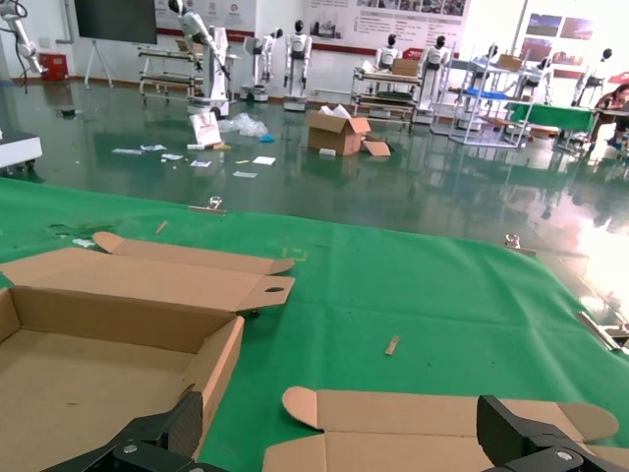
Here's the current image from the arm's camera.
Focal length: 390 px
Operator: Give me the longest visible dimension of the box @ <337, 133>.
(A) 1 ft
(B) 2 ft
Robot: (B) 2 ft
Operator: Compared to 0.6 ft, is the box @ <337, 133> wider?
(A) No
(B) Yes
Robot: (B) Yes
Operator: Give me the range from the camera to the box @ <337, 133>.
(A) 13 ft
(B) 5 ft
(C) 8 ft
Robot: (A) 13 ft
